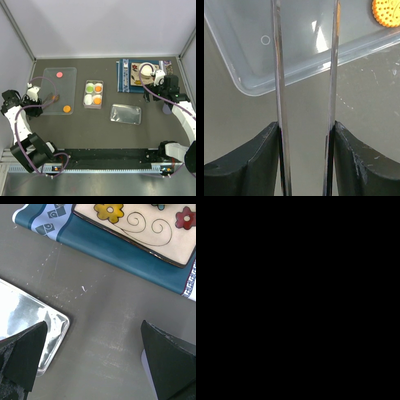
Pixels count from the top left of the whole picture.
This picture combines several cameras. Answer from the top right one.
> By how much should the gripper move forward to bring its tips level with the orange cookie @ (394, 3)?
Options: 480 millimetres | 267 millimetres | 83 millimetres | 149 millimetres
149 millimetres
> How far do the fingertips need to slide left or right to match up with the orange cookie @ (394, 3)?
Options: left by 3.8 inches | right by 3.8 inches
right by 3.8 inches
